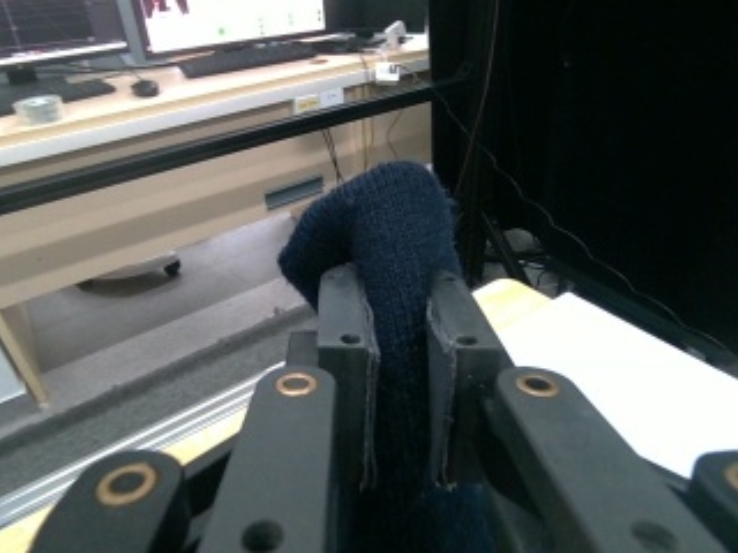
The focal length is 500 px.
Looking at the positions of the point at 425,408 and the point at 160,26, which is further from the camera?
the point at 160,26

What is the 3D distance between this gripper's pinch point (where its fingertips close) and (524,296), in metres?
0.650

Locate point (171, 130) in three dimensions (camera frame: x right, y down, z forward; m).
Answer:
(-0.511, -0.379, 1.261)

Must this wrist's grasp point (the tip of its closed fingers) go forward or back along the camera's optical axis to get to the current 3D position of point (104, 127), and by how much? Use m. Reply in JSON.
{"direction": "forward", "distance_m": 1.030}

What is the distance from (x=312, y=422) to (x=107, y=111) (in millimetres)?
1358

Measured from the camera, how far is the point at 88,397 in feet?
4.576

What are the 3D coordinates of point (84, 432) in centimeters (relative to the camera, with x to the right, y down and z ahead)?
(-76.8, 42.0, 129.4)

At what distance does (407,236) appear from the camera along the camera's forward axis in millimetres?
105

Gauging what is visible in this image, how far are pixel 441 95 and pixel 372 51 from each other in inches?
16.08

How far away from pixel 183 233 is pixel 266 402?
150.1cm

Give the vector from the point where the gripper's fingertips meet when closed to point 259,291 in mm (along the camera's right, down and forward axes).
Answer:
(-406, 48, 1700)

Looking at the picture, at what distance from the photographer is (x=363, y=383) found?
0.082m

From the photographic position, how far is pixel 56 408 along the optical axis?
1358 millimetres

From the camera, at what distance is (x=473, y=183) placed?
5.004 feet

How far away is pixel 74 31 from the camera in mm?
1378

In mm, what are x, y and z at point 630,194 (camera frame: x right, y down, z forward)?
(670, -210, 1324)

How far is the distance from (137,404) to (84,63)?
104.0 cm

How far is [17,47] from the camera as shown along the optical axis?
1315mm

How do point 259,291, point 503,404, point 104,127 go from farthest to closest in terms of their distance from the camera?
point 259,291, point 104,127, point 503,404

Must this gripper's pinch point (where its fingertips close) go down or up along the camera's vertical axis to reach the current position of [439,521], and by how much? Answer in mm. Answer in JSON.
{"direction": "down", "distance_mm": 36}

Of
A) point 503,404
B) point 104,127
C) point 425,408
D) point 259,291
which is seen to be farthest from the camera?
point 259,291

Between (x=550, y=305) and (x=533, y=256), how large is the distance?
1.074 meters

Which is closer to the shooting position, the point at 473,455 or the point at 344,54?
the point at 473,455

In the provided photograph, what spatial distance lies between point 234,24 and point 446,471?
1.766 m

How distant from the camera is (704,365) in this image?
57.2 cm

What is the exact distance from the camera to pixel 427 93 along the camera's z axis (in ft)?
4.408
